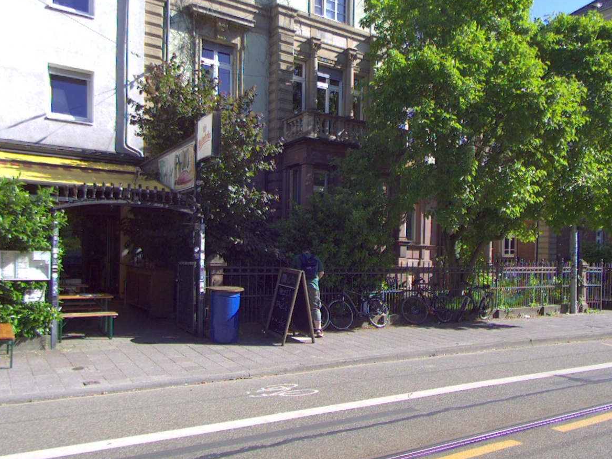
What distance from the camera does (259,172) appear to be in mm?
17698

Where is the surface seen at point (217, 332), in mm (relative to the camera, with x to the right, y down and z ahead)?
(-1674, 1867, 9582)

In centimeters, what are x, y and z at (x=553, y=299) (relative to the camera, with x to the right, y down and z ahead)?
(788, 218, 1667)

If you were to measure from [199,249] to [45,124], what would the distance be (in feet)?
22.9

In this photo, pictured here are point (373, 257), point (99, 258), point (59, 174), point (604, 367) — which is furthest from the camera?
point (99, 258)

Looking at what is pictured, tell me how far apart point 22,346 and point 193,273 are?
328 centimetres

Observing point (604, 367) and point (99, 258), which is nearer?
point (604, 367)

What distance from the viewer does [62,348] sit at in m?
8.05

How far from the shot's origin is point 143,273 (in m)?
12.2

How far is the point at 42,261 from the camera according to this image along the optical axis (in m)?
8.43

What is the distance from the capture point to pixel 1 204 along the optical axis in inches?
309

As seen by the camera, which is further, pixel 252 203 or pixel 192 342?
pixel 252 203

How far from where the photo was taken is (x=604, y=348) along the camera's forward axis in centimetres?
982

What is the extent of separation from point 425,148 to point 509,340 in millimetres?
4398

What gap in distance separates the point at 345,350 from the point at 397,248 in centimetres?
998

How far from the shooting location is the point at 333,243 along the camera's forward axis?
38.6ft

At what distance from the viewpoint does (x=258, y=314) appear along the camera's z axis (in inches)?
416

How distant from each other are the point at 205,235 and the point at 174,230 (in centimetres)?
88

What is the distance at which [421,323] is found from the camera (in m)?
12.3

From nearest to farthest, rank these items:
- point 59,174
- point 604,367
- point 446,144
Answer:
point 604,367 < point 59,174 < point 446,144

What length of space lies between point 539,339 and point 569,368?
12.8ft

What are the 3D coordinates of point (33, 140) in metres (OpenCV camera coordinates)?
(-6.96, -2.17, 13.07)

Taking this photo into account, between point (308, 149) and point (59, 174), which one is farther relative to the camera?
point (308, 149)
